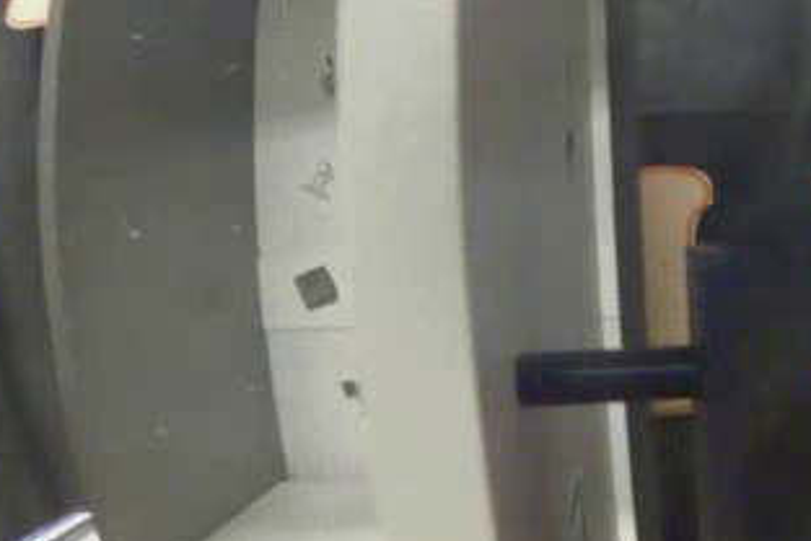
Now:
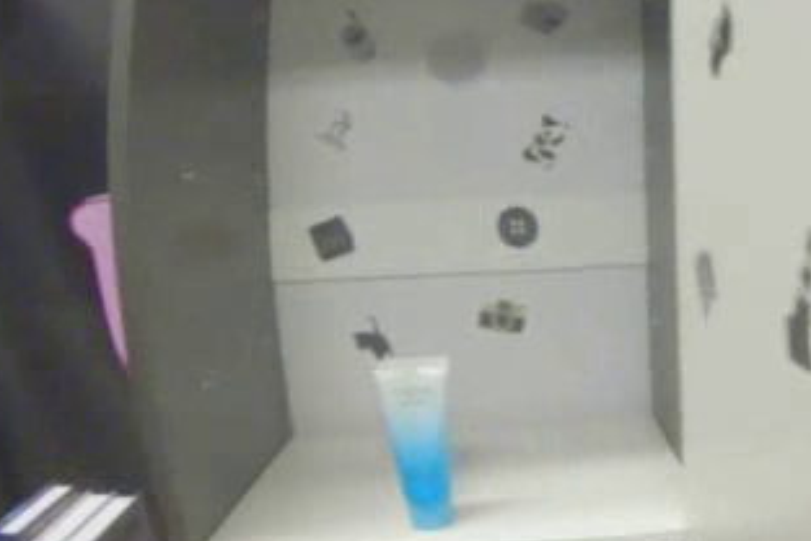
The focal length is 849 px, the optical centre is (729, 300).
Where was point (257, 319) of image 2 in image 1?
[248, 366]
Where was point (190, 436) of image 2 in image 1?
[130, 478]
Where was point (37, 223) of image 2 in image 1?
hidden
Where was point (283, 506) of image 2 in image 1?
out of view
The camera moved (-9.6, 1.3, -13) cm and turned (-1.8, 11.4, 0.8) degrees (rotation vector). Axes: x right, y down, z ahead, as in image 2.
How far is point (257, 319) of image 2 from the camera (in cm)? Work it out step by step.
Match in image 1: (248, 366)
Lens distortion: too large to triangulate
Estimated depth ≈ 66.1 cm
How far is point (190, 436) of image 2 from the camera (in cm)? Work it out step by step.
Match in image 1: (130, 478)
Lens distortion: too large to triangulate
Estimated depth ≈ 50.2 cm
